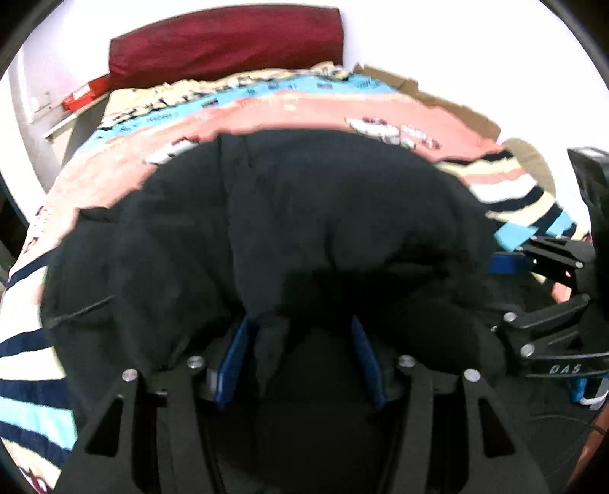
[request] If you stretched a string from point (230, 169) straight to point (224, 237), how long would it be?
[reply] about 4.9 cm
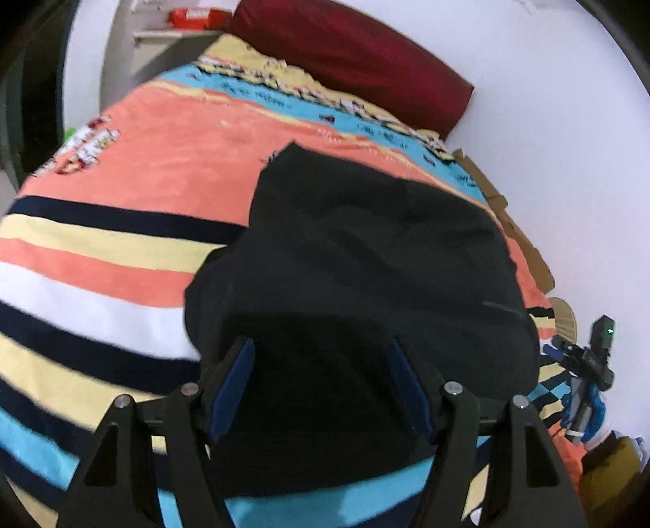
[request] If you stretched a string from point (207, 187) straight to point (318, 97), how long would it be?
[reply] about 86.0 cm
